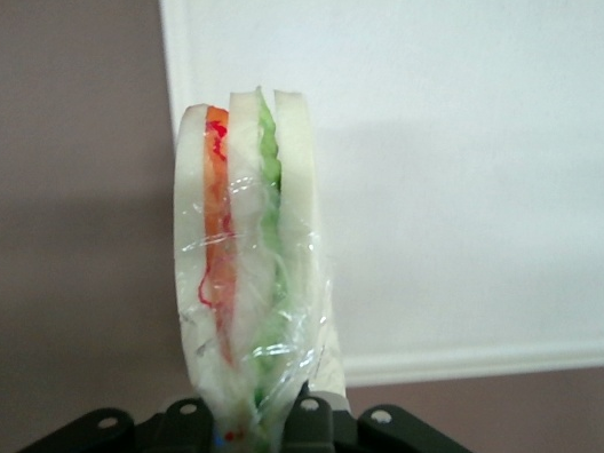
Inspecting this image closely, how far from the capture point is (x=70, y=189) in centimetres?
26.7

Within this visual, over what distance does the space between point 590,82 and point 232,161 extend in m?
0.24

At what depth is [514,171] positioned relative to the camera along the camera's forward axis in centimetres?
27.0

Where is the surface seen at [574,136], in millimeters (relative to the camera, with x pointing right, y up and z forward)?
(170, 56, 266)

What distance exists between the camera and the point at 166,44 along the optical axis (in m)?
0.25

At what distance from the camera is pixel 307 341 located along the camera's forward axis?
4.88 inches

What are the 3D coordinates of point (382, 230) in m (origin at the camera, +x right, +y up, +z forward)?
(0.050, -0.002, 0.275)

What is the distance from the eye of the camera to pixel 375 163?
26.6 cm

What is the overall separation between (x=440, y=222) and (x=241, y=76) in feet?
0.49

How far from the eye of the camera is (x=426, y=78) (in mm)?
257

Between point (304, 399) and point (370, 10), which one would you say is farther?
point (370, 10)

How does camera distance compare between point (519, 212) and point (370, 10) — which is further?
point (519, 212)

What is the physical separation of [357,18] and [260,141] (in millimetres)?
152

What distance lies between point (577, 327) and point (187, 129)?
0.29 metres

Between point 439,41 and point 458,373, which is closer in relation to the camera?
point 439,41

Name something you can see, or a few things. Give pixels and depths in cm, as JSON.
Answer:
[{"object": "wrapped wedge", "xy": [249, 286], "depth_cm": 12.5}]

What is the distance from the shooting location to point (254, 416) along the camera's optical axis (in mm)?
115

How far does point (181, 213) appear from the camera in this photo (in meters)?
0.13
